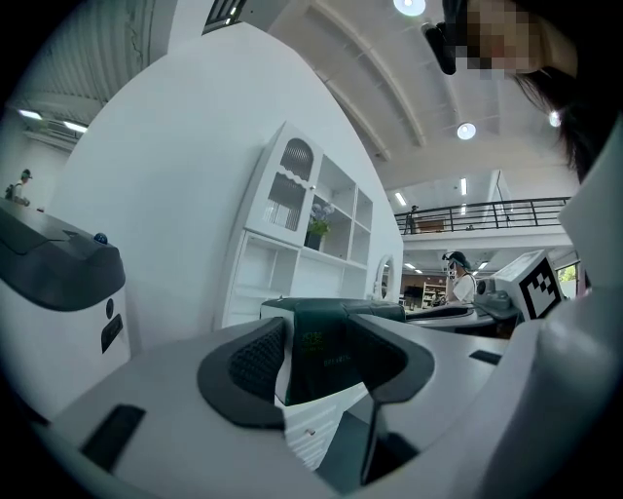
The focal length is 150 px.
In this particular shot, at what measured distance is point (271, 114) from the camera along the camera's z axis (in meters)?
0.84

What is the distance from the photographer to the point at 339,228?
1081 millimetres

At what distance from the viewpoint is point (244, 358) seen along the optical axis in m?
0.07

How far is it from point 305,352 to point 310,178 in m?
0.80

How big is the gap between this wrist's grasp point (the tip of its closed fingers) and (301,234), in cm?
61.5

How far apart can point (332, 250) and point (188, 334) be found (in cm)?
102.0

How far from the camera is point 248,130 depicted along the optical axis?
75.2cm

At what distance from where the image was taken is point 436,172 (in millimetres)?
4045

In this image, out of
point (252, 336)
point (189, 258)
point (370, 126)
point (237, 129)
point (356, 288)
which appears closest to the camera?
point (252, 336)

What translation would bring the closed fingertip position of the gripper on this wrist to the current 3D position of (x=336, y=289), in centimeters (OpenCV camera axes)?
(19.9, 32.1, 113.5)

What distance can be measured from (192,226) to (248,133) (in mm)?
671

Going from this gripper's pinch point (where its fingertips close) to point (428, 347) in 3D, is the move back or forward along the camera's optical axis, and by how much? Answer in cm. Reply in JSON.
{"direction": "back", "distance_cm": 5.4}

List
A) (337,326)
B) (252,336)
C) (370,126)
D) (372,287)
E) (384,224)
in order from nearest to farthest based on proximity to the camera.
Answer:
(252,336), (337,326), (372,287), (384,224), (370,126)

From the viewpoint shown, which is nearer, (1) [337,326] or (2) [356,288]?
(1) [337,326]

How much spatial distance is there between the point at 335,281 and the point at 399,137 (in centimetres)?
580.7

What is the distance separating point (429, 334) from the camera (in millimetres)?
65

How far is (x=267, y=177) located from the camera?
59.5 centimetres

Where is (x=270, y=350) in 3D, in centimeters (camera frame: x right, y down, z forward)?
(-2.9, 7.0, 8.5)

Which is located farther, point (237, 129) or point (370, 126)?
point (370, 126)

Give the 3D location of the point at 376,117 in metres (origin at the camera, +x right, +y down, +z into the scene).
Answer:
(2.063, -4.209, 3.623)

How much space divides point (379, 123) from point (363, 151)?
150.28 inches

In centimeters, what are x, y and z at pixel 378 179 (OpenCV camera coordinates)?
(96.9, -99.6, 195.8)

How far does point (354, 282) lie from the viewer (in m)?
1.19

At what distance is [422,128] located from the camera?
3396mm

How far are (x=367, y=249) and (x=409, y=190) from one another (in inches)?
225.58

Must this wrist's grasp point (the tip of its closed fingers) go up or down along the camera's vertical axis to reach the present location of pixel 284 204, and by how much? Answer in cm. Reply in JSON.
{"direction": "up", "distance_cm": 25.4}

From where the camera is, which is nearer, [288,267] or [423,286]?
[288,267]
